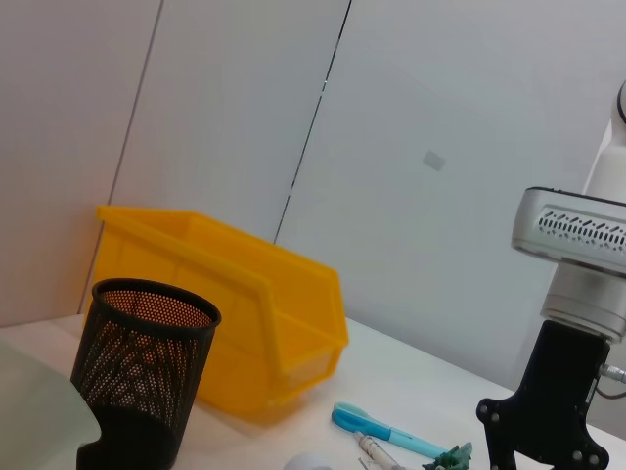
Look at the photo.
[request] Quick one: the yellow bin near <245, 304> or the pen holder near <143, 372>, which is farther out from the camera?
[reply] Looks like the yellow bin.
[request] How far is pixel <457, 440> from where the picture was taken in mm?
[reply] 585 mm.
[request] What's the distance to pixel <197, 410> from the camera position in mm?
[reply] Its depth is about 481 mm.
[request] Estimate the camera's range to pixel <19, 94>. Answer in mm.
[reply] About 450 mm.
[request] From this vantage point, how far off is pixel <353, 453> in mm?
[reply] Approximately 493 mm.
[request] How far apart, point to point, are the yellow bin near <245, 304> and the pen holder near <143, 372> in mm?
[reply] Straight line: 125 mm.
